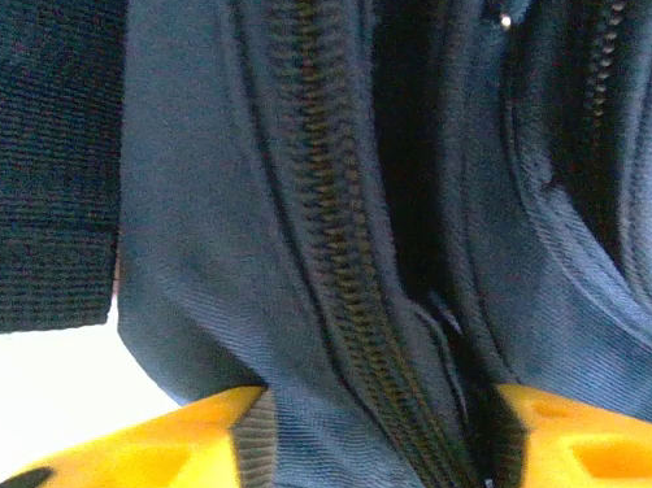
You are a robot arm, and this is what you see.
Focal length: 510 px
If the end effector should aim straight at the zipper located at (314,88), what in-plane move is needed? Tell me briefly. Jog 9 millimetres left and 59 millimetres up.
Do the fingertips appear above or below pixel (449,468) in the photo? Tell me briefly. In the photo, the fingertips are above pixel (449,468).
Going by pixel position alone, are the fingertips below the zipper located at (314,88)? Yes.
